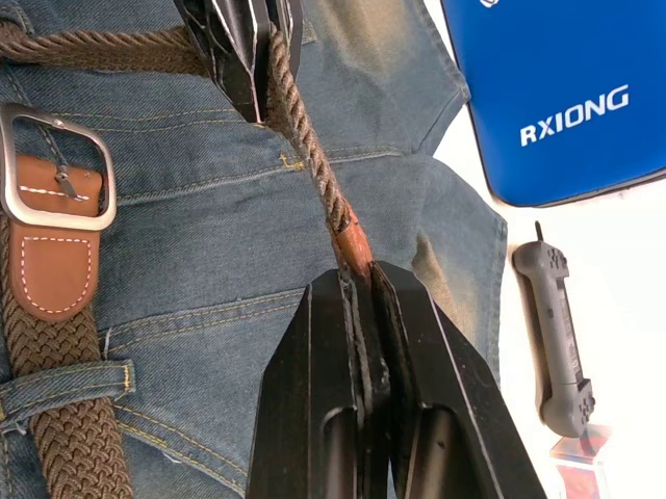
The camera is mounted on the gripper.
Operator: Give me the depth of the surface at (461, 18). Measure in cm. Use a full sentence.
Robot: Relative to the camera, the surface at (461, 18) sits at a depth of 46.4 cm.
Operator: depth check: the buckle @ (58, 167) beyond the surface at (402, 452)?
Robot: Yep
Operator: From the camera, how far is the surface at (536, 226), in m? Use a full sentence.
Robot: In camera coordinates, the surface at (536, 226) has a depth of 0.530 m.
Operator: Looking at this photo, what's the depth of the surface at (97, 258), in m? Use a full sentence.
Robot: Relative to the camera, the surface at (97, 258) sits at a depth of 0.168 m.
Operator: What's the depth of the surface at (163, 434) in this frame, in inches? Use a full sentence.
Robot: The surface at (163, 434) is at a depth of 7.3 in.
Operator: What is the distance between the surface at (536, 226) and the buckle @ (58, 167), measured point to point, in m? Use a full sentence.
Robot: In the real scene, the surface at (536, 226) and the buckle @ (58, 167) are separated by 0.527 m, point to point.
